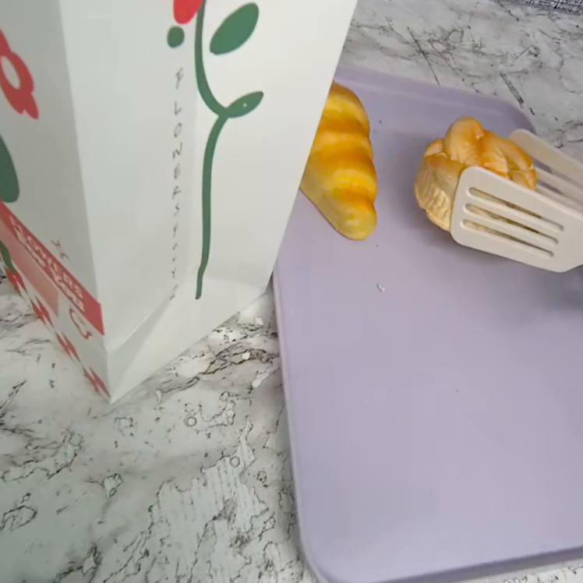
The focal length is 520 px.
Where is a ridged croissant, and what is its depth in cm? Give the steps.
Pixel: (339, 181)
Opposite edges: (337, 230), (343, 86)
Size in pixels = √((343 − 337)² + (230 − 86)²) = 144 px
Real size ≈ 9.5 cm
Depth = focal length × real size ÷ size in pixels = 520 × 9.5 ÷ 144 = 34.3 cm
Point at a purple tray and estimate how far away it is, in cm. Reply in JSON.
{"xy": [479, 461], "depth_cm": 32.4}
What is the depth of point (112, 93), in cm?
13.2
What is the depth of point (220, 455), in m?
0.275
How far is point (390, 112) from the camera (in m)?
0.452
